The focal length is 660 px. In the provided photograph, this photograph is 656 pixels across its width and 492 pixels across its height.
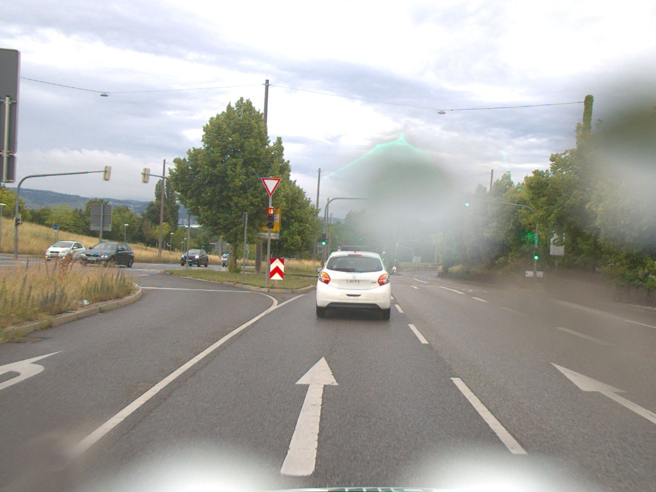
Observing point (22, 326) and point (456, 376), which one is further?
point (22, 326)

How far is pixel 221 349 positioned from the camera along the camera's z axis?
9869mm

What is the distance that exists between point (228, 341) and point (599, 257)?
29.5 meters

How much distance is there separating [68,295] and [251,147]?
24820 millimetres

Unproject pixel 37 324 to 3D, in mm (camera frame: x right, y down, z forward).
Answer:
(-4898, 1253, 11297)

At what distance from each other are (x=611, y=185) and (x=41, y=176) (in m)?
37.8

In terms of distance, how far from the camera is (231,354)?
946cm

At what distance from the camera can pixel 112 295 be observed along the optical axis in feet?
52.6

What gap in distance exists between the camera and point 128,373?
7.92 meters

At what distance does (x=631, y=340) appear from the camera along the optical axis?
41.4 ft

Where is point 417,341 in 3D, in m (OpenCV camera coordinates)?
(1.52, 1.55, 11.24)

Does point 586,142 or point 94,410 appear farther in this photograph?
point 586,142

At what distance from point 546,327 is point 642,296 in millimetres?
15482

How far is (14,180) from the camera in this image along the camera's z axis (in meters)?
12.2

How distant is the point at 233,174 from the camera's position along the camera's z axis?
36.9 m

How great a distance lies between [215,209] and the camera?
3813 centimetres

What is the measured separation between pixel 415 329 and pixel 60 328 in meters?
6.60

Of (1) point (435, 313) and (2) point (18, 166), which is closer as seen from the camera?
(2) point (18, 166)

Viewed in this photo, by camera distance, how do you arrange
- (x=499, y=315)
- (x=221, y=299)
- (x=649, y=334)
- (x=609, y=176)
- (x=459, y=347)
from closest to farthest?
(x=459, y=347) < (x=649, y=334) < (x=499, y=315) < (x=221, y=299) < (x=609, y=176)

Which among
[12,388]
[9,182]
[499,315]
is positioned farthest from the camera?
[499,315]

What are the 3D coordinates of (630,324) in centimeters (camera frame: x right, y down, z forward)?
(787, 193, 1701)

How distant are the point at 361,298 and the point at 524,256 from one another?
42.0 metres

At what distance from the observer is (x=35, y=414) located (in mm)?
6032
